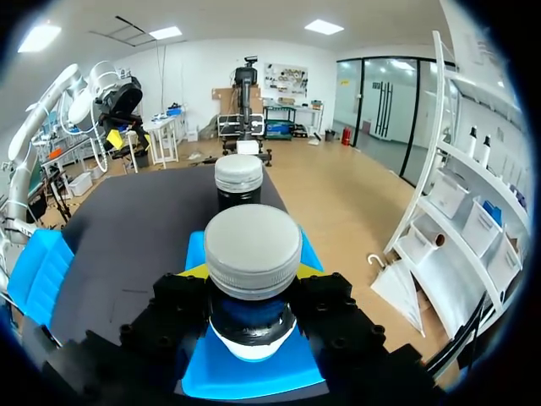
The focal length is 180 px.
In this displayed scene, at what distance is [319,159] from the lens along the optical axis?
2858mm

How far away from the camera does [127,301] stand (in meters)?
0.196

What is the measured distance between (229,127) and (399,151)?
130.99 inches

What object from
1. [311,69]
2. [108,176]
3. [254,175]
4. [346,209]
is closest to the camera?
[254,175]

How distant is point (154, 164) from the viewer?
2.541m

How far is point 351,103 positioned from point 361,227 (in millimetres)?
3463

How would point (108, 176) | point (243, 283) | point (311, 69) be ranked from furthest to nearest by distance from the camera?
point (311, 69) → point (108, 176) → point (243, 283)

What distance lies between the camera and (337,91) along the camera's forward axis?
3.824 meters

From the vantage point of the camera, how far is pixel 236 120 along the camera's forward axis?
328.7 centimetres

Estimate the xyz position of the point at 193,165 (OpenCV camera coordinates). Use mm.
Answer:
(-995, -487, 2520)

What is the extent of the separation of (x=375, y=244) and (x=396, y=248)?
0.863ft

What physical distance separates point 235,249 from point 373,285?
4.368 ft

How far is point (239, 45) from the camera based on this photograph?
292.7 cm

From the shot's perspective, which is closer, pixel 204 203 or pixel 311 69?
pixel 204 203

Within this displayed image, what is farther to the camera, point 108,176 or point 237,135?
point 237,135

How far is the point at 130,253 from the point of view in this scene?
0.927ft

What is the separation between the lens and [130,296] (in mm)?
206

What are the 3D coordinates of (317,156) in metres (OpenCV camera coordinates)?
(0.982, -0.711, 2.938)

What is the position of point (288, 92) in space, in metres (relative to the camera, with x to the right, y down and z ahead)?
(0.680, -2.558, 3.772)

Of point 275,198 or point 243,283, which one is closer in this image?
point 243,283

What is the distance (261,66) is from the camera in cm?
331.3

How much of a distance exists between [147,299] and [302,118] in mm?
4655

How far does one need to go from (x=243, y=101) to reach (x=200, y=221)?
2203mm
